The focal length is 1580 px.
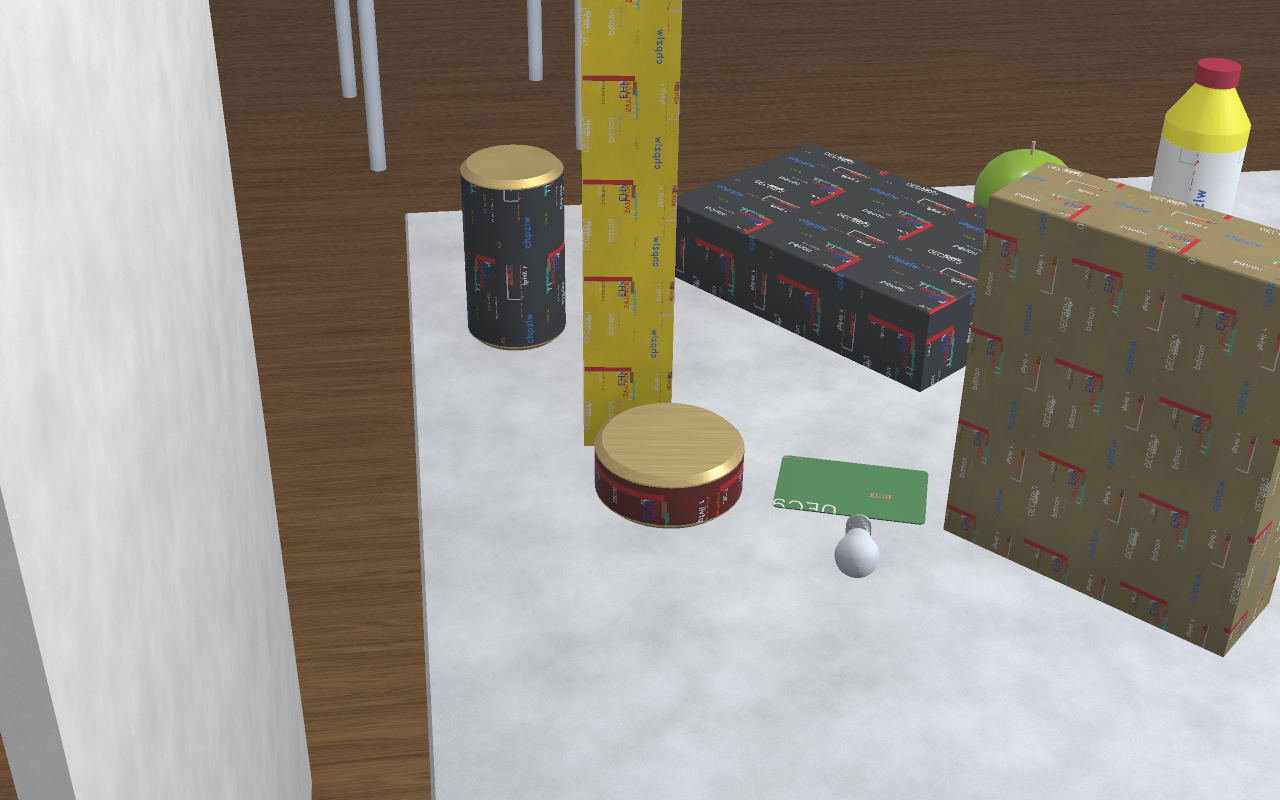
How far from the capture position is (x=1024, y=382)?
0.802 meters

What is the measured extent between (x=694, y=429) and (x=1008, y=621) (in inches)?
8.10

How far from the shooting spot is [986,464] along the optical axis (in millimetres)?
839

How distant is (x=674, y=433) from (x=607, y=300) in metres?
0.085

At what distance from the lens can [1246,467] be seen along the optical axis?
2.421 feet

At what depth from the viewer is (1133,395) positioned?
30.04 inches

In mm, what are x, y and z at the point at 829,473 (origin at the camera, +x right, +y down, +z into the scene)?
(111, 43, 924)

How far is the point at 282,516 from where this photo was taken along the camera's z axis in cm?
191.4

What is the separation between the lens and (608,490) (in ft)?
2.884

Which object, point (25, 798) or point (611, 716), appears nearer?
point (25, 798)

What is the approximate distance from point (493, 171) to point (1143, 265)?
426 mm

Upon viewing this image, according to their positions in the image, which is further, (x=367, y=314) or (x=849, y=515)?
(x=367, y=314)

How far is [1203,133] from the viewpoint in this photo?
1.132 m

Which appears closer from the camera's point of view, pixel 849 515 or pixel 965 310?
pixel 849 515

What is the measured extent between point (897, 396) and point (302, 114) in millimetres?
2269

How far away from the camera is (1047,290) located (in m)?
0.772

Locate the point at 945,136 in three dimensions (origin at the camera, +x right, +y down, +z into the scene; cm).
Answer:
(57.9, -50.0, 298.9)
